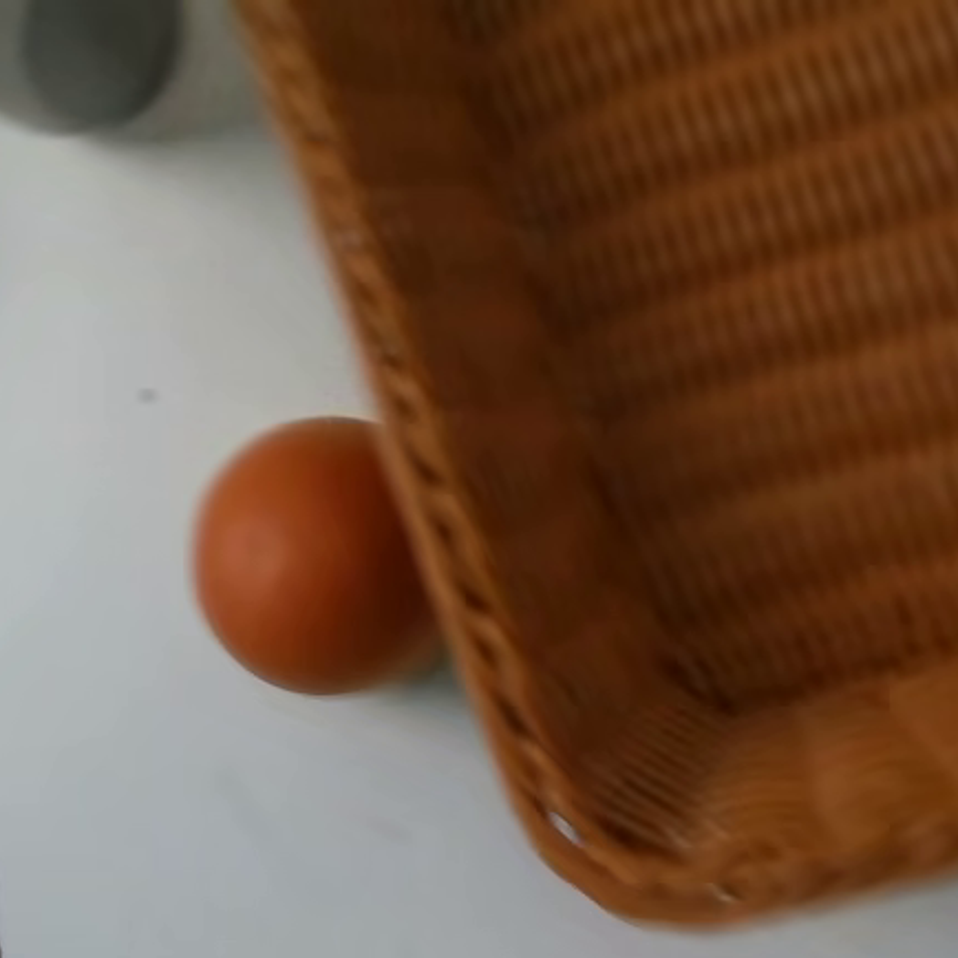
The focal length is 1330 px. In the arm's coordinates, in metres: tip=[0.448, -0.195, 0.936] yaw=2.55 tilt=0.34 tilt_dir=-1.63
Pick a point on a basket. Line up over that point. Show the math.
Basket: at (762, 307)
Where the gripper would land: (634, 579)
Gap right in the image ≈ 0.029 m
Gap up in the image ≈ 0.066 m
Image right, in the arm's axes = (cos(yaw), sin(yaw)) = (cos(2.55), sin(2.55)) = (-0.830, 0.558)
Image up, in the arm's axes = (-sin(yaw), cos(yaw)) = (-0.558, -0.830)
Move = gap right × image right + gap up × image up = 0.029 × (-0.830, 0.558) + 0.066 × (-0.558, -0.830) = (-0.061, -0.039) m
Target = tip + move = (0.448, -0.195) + (-0.061, -0.039) = (0.387, -0.234) m
Distance to move = √((-0.061)² + (-0.039)²) = 0.072 m
Lined up before the move (within 0.02 m)? 0.072 ≥ 0.02, so no
